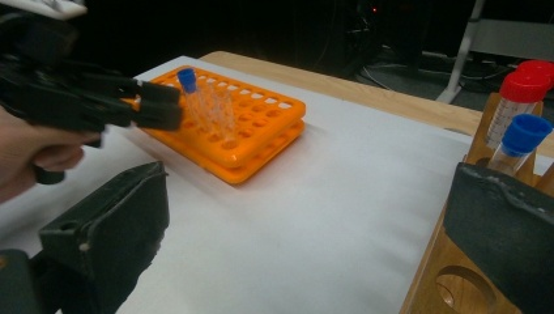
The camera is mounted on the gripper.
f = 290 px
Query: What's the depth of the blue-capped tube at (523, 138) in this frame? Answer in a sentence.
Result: I'd say 0.141 meters.
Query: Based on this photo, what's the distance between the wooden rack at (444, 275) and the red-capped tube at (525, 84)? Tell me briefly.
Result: Roughly 0.119 meters in a straight line.
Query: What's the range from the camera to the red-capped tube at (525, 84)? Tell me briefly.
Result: About 0.160 meters.
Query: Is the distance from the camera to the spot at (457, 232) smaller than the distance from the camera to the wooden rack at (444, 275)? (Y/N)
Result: Y
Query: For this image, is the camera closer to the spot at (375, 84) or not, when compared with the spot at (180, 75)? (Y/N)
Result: N
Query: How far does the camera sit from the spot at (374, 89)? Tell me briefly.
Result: 0.477 meters.
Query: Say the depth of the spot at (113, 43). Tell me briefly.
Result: Looks like 1.040 meters.
